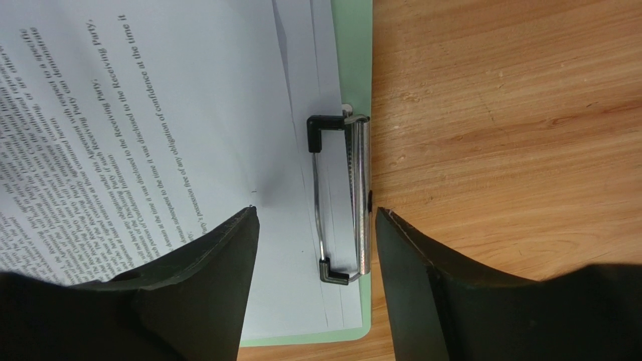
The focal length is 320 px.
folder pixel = (353, 45)
